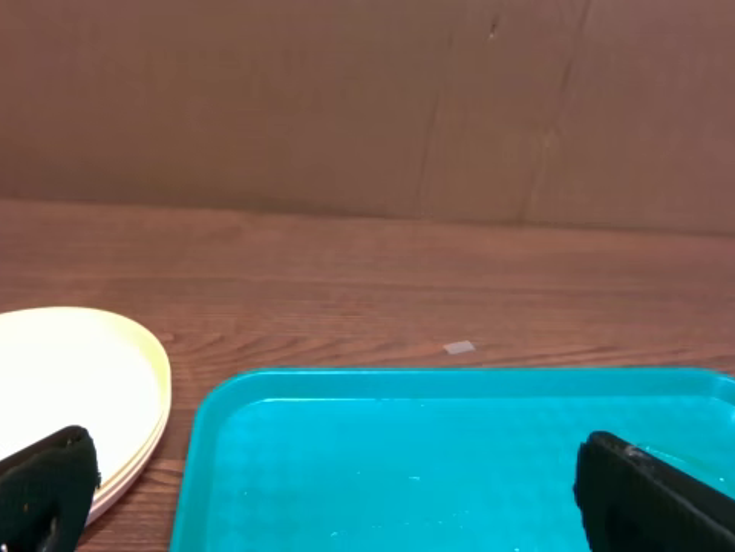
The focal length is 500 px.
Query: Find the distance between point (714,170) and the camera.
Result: Maybe 66.1 centimeters.
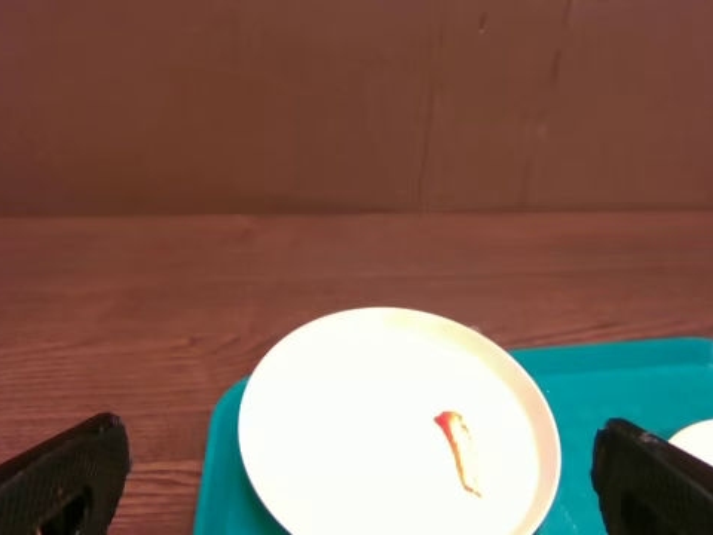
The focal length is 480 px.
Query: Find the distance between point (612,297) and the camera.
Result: Maybe 46.2 centimeters.
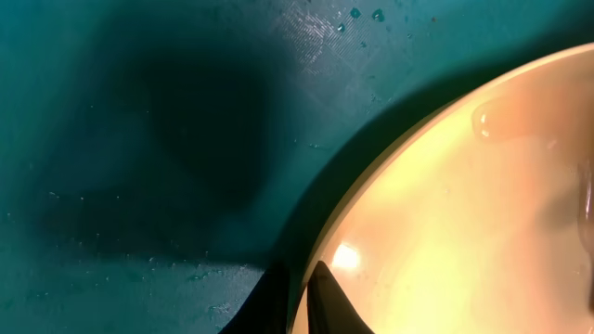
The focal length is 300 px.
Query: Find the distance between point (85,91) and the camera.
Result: Maybe 7.7 centimeters.
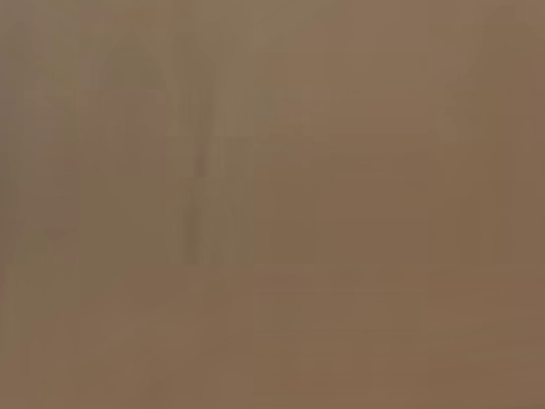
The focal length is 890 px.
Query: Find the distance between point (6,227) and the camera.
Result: Maybe 58.3 centimeters.
